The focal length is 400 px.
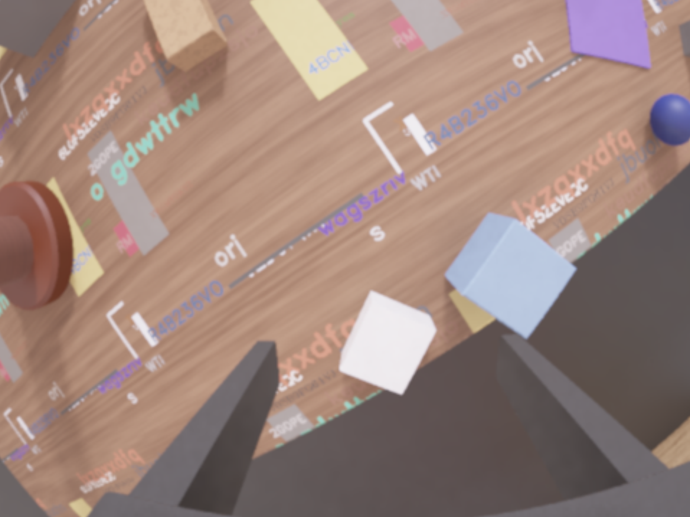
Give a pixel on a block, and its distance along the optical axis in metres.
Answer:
(386, 343), 0.200 metres

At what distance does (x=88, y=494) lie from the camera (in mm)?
271

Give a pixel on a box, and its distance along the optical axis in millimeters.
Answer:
[179,9], 172 millimeters

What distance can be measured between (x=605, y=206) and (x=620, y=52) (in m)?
0.102

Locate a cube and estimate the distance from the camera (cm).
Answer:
(510, 272), 17.1 cm

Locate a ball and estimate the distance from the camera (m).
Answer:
(673, 120), 0.164 m

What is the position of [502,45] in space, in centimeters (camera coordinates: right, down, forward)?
(8.8, -12.2, 19.0)

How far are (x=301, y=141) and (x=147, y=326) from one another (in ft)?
0.496

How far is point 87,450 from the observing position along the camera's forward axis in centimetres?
25.9

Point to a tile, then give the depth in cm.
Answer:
(605, 18), 17.8 cm

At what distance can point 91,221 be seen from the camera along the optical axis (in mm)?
222

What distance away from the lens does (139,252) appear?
0.735 feet

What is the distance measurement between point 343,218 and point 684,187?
135.0cm

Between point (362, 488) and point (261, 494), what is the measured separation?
359mm

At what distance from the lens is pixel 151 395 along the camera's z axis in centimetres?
24.2

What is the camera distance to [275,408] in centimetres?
23.7

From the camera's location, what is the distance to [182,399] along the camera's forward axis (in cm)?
24.1

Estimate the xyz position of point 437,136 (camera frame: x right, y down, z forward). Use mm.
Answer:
(49, -66, 203)

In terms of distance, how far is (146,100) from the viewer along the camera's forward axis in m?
0.207
